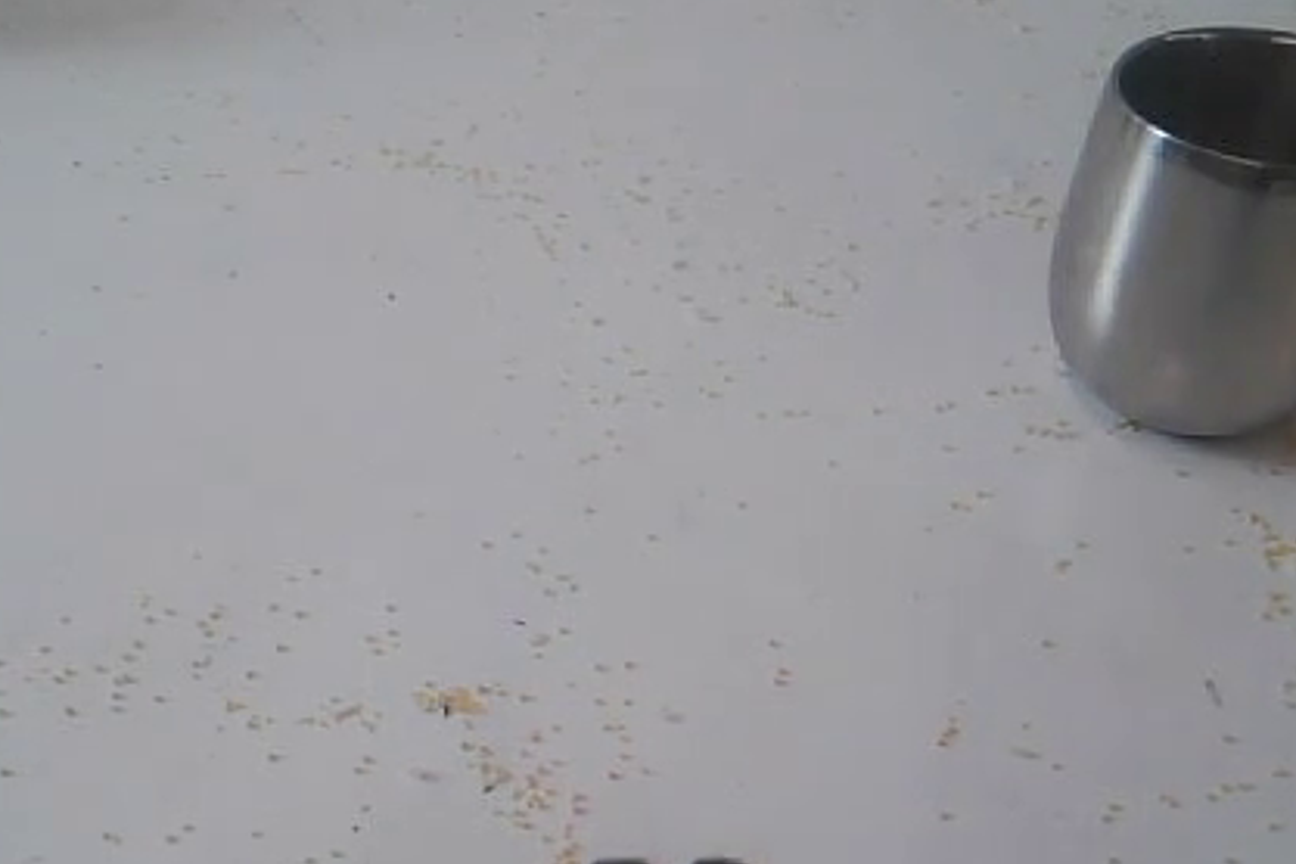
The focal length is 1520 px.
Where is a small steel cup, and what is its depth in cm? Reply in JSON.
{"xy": [1235, 231], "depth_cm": 32.5}
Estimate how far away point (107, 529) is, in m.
0.342
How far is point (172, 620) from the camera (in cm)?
32.0
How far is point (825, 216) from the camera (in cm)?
45.0
